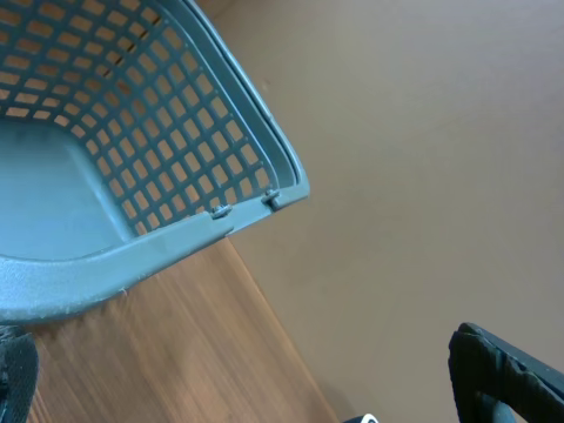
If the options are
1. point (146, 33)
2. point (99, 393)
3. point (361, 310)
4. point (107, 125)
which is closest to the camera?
point (99, 393)

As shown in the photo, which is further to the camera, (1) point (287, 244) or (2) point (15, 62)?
(1) point (287, 244)

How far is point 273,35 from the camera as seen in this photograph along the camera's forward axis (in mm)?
743

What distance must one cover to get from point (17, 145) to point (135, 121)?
0.462 feet

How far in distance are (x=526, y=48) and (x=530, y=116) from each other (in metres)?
0.107

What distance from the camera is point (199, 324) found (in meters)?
0.584

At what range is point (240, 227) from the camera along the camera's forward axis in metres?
0.239

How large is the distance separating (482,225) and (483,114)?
18.6cm

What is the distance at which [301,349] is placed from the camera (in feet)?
2.620

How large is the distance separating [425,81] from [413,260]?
0.317 meters

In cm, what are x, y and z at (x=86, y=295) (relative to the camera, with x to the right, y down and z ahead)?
(-5.8, 2.5, 10.9)

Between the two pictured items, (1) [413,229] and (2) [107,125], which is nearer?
(2) [107,125]

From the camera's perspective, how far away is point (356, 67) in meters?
0.708

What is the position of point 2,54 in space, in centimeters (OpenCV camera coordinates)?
(-27.6, -15.5, 35.3)

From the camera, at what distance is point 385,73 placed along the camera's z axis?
69.5 cm

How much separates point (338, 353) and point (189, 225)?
0.683m

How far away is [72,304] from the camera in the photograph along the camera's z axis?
0.342 ft

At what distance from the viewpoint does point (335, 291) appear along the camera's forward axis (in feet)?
2.510

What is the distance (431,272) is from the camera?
71.0 cm

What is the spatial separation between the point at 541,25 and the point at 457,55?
12.0cm

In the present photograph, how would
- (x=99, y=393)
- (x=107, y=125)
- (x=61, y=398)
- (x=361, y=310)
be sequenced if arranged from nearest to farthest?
(x=61, y=398)
(x=99, y=393)
(x=107, y=125)
(x=361, y=310)

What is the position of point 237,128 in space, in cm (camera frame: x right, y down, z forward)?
(-5.5, -10.2, 46.7)
